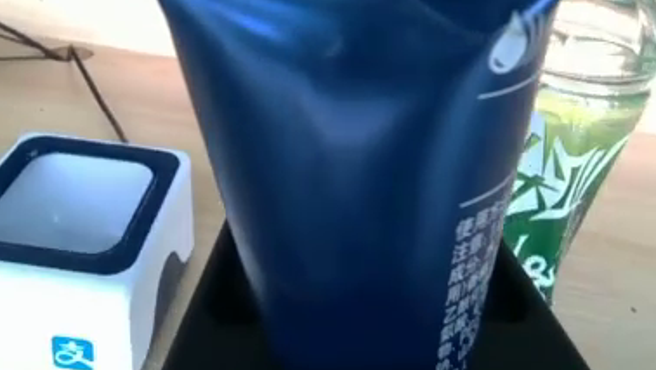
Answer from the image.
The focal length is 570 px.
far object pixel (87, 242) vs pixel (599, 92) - Pixel (87, 242)
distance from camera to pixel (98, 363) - 23.7 cm
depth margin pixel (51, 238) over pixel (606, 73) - 3.4 cm
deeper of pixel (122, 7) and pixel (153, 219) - Pixel (122, 7)
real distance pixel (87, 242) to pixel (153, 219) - 3.0 cm
